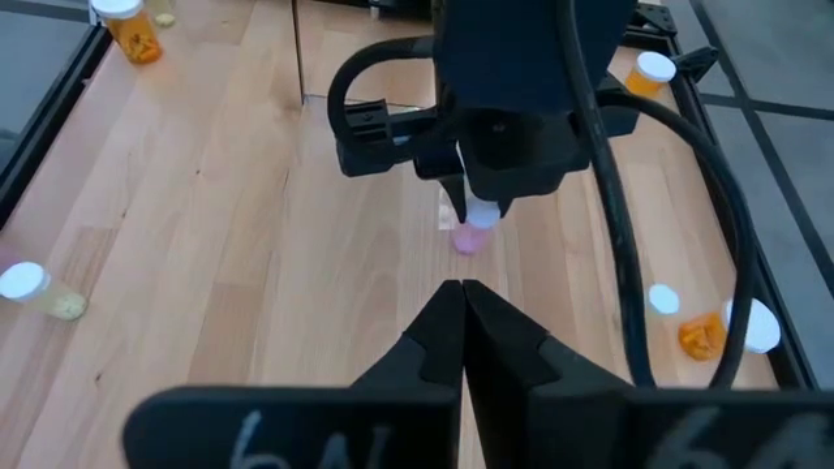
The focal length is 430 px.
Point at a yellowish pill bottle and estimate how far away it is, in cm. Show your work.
Location: (653, 72)
Endpoints: (635, 67), (665, 83)
Apparent size = √((665 - 635)² + (83 - 67)²) = 34 px
Actual size ≈ 3.9 cm
Distance = focal length × actual size / apparent size = 430 × 3.9 / 34 = 49.3 cm
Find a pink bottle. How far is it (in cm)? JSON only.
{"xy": [478, 216], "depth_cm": 31.4}
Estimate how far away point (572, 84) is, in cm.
13.7
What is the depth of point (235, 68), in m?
0.495
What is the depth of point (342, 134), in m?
0.234
